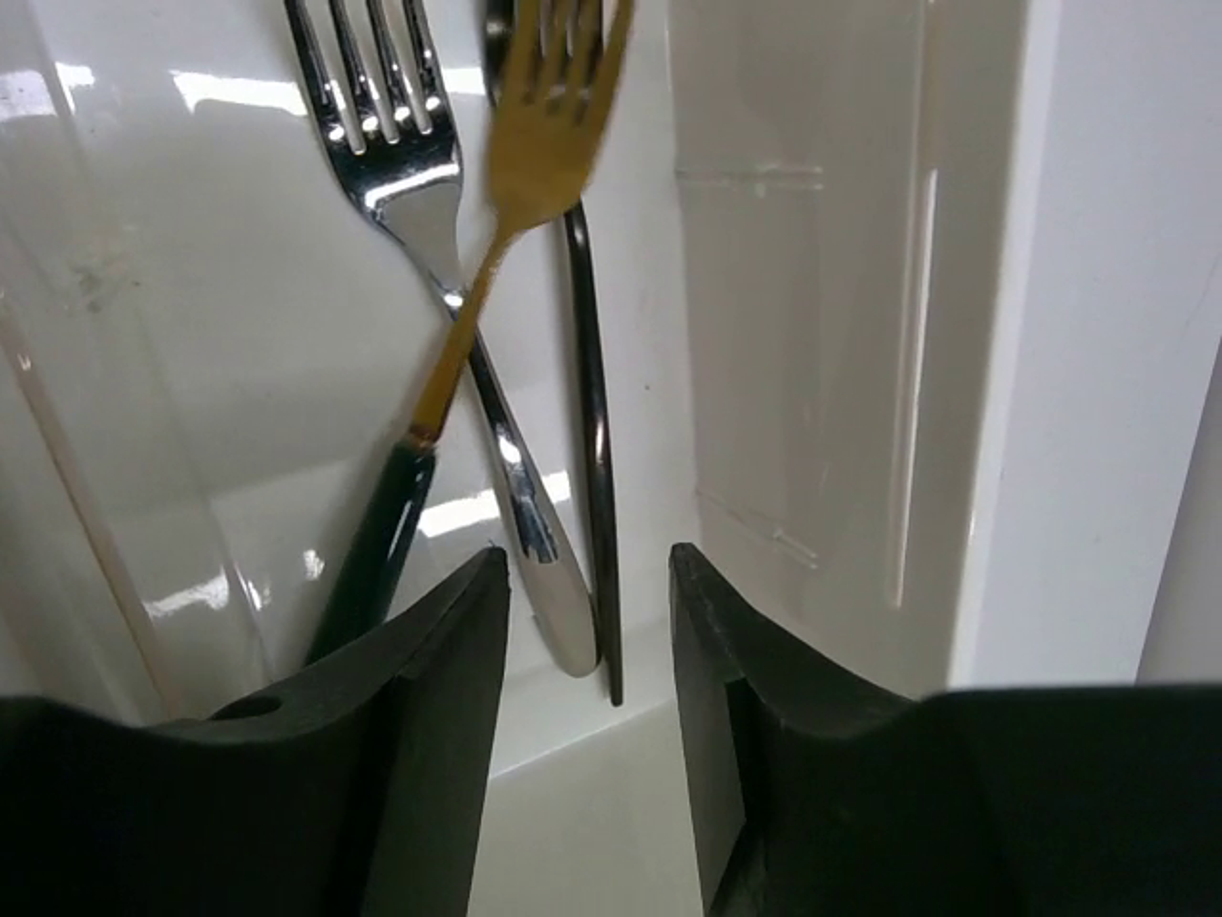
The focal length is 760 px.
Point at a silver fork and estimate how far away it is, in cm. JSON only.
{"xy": [401, 180], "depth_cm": 15.1}
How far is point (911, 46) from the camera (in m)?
0.12
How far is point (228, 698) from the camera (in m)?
0.17
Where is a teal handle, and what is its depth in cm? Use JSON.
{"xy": [358, 606], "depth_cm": 17.0}
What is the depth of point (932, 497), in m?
0.14
